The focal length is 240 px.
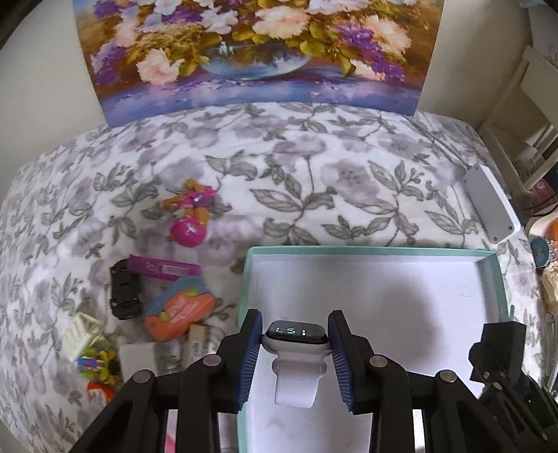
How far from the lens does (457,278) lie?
21.1 centimetres

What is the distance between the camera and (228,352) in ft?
0.258

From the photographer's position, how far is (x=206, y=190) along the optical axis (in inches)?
9.94

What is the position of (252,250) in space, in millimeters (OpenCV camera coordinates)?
(-23, 21, 203)

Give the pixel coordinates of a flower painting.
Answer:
(257, 39)

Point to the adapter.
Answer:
[499,352]

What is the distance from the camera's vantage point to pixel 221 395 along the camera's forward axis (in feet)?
0.192

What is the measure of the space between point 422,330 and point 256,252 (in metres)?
0.180

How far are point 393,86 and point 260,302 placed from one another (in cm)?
38.0

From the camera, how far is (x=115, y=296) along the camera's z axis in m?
0.182

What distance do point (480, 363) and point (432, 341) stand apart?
0.075 meters

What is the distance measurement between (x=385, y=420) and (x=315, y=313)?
162 millimetres

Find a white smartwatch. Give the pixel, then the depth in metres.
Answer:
(296,339), 0.098 metres

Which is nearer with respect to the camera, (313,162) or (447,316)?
(447,316)

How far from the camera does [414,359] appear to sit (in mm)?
175

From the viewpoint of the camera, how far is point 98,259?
0.234 m

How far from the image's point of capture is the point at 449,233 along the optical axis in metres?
0.241

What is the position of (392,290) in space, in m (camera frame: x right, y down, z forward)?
(0.111, 0.062, 0.209)

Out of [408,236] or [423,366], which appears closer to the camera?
[423,366]

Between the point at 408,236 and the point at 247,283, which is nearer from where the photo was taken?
the point at 247,283
